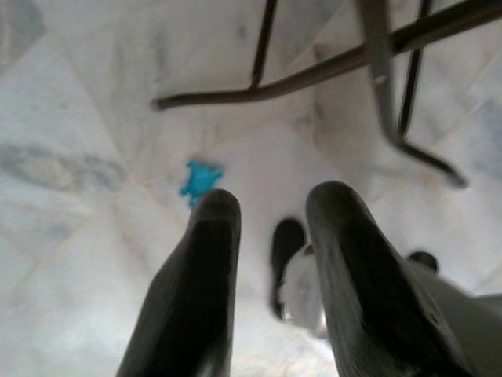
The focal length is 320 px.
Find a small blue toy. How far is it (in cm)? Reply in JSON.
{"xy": [205, 174], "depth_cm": 62.5}
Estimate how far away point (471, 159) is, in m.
0.664
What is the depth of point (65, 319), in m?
0.638
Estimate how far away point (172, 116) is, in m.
0.644
